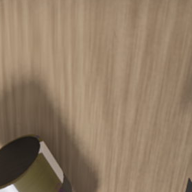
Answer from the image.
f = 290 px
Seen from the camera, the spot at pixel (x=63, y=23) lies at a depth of 12 cm.
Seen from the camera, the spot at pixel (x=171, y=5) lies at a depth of 12 cm.
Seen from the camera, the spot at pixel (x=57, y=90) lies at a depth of 14 cm.
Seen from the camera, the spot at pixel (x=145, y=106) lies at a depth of 14 cm.
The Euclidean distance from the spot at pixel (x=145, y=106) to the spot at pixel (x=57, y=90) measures 4 cm.
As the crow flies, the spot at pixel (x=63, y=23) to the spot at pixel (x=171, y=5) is 5 cm.
